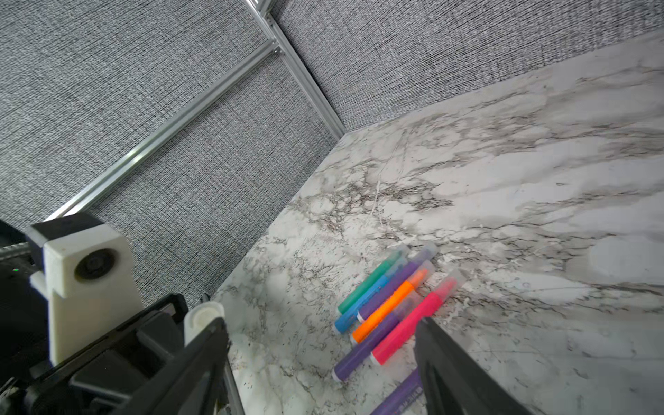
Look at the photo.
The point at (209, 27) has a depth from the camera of 71.4 cm.
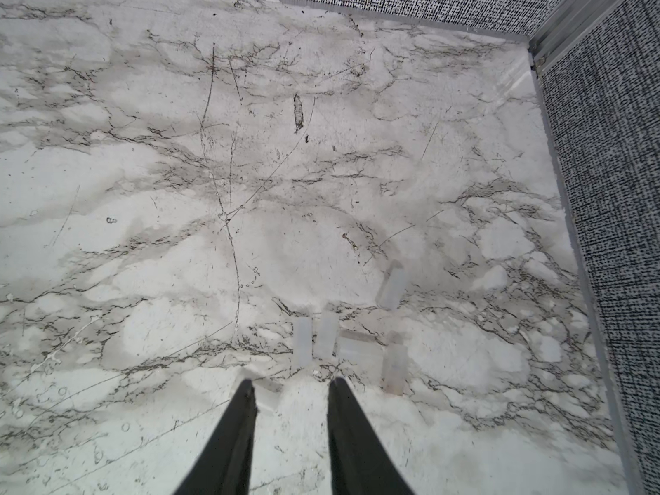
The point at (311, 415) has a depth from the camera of 21.8 cm.
